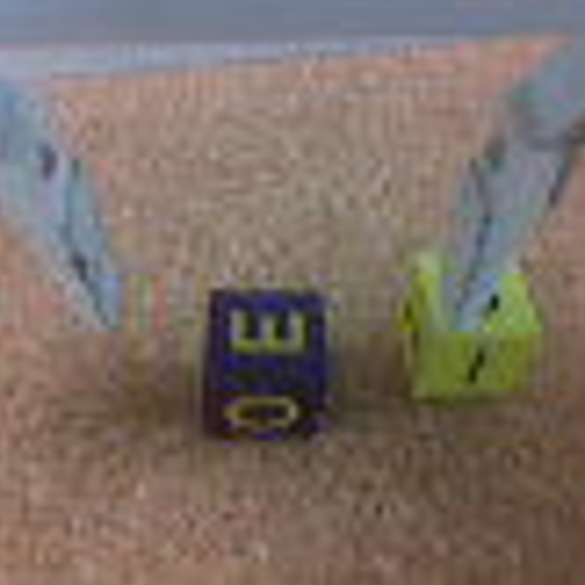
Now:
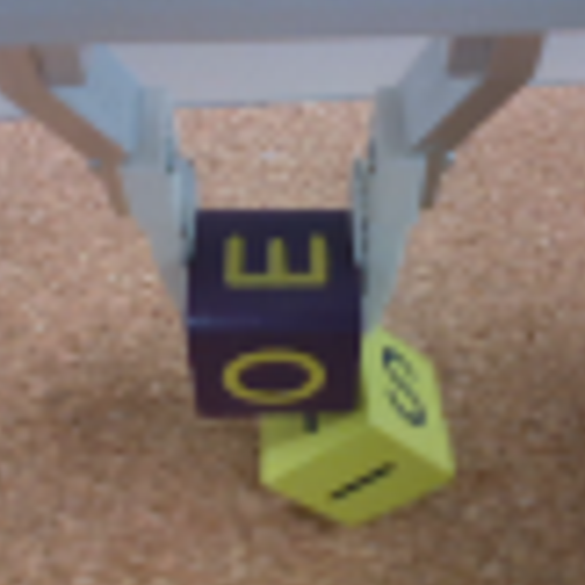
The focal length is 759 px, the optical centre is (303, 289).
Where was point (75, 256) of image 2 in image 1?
[248, 190]
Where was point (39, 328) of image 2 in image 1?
[234, 250]
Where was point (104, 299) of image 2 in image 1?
[279, 226]
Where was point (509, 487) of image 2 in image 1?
out of view
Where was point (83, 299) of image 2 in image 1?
[262, 226]
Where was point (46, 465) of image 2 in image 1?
hidden
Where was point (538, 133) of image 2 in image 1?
out of view
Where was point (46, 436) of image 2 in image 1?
hidden
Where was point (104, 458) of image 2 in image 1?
hidden
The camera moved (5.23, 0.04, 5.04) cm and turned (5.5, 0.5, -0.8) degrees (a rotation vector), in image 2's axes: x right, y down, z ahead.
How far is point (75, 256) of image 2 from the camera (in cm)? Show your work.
Match in image 1: (248, 190)
Lens distortion: small
With the camera's turn undone = (248, 190) rotated by (-5.5, -0.5, 0.8) degrees = (243, 263)
Shift in x = 243 - 75 = 168 px
Pixels from centre = 243 - 303 = -60 px
Depth = (focal length * move right - pixels from centre * move ahead) / shift = (759 * 5.23 - (-60) * 5.04) / 168 = (3969.57 - (-302.4)) / 168 = 4271.97 / 168 = 25.4 cm
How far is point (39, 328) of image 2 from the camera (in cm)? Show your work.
Match in image 1: (234, 250)
Lens distortion: small
With the camera's turn undone = (234, 250) rotated by (-5.5, -0.5, 0.8) degrees = (227, 322)
Shift in x = 227 - 39 = 188 px
Pixels from centre = 227 - 303 = -76 px
Depth = (focal length * move right - pixels from centre * move ahead) / shift = (759 * 5.23 - (-76) * 5.04) / 188 = (3969.57 - (-383.04)) / 188 = 4352.61 / 188 = 23.2 cm
